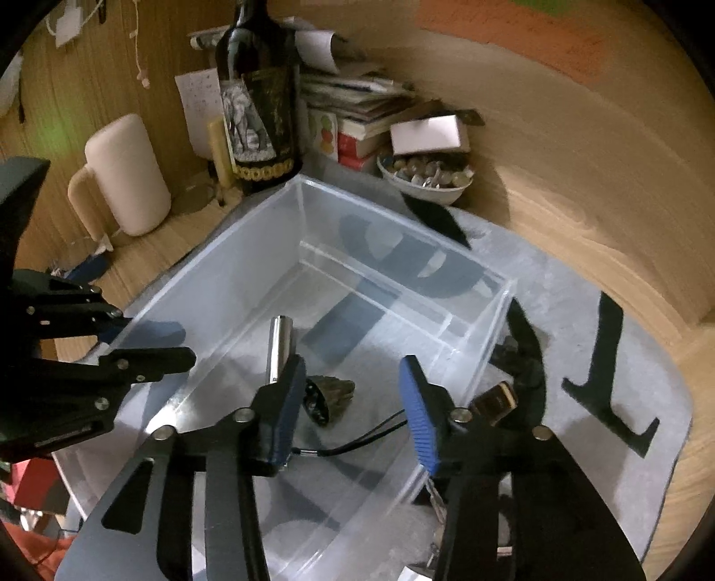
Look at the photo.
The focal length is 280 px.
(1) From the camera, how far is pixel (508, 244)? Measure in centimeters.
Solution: Around 25.8 centimeters.
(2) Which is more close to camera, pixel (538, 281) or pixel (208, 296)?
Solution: It looks like pixel (208, 296) is nearer.
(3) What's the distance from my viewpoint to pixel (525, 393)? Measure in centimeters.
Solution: The camera is 17.3 centimeters from pixel (525, 393).
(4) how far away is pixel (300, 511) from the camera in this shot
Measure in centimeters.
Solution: The depth is 13.1 centimeters.
